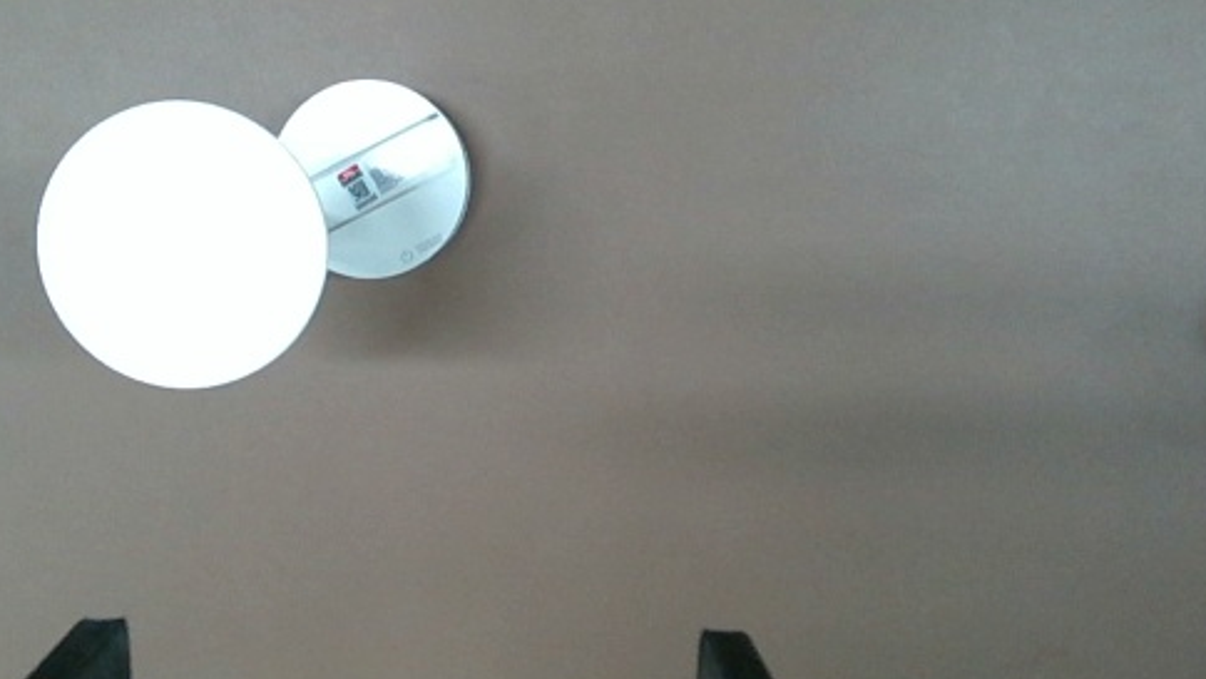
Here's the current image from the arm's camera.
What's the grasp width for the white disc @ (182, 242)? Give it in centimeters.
11.5 cm
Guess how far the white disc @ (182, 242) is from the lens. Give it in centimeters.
39.4 cm
